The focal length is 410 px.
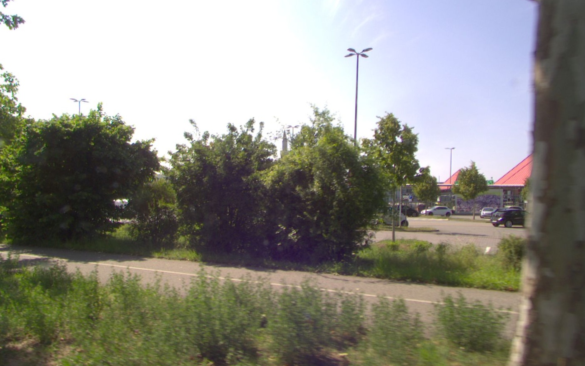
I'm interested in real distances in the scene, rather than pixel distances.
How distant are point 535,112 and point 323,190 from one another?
8.19m

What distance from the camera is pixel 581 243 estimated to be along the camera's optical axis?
8.31 ft

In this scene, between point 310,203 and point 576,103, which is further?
point 310,203

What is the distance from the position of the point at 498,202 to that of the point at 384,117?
6126 cm

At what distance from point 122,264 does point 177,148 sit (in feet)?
14.0

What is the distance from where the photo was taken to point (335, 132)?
1199 cm

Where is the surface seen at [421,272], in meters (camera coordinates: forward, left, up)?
(8.70, -2.64, -1.77)

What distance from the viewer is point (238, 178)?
40.7 ft

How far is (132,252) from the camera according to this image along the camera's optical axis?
1232 centimetres

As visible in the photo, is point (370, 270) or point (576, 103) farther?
point (370, 270)

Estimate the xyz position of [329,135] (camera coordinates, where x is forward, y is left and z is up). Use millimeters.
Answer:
(12395, -1083, 1347)

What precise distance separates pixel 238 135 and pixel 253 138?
0.58m

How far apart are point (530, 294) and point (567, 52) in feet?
20.7

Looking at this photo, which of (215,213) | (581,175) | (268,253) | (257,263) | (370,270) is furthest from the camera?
(215,213)

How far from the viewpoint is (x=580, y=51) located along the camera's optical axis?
100 inches

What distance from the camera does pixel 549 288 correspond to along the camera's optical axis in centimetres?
759

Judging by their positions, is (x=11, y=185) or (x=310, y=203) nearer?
(x=310, y=203)

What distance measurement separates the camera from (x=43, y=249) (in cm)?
1341

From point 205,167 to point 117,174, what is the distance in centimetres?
598

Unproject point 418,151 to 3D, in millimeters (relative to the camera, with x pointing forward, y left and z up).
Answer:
(19045, -5574, 1323)

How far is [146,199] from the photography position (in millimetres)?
13819

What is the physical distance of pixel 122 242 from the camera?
1331 cm

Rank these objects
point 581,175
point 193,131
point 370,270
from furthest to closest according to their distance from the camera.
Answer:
point 193,131
point 370,270
point 581,175
